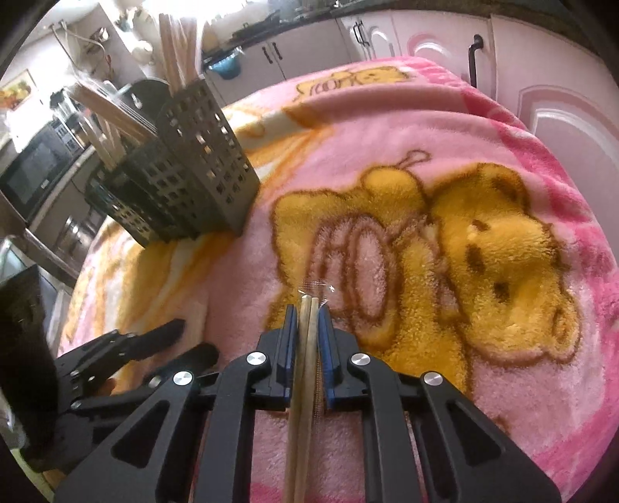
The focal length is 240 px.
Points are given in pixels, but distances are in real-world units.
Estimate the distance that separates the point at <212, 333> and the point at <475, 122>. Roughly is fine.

30 cm

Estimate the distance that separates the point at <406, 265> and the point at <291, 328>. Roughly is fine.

7 cm

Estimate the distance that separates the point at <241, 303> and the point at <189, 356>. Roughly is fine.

5 cm

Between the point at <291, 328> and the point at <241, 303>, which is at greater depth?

the point at <241, 303>

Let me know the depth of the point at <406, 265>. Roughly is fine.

13 cm

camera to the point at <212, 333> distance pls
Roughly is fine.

15 cm

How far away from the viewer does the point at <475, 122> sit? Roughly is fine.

17 cm

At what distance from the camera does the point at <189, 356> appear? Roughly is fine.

13 cm

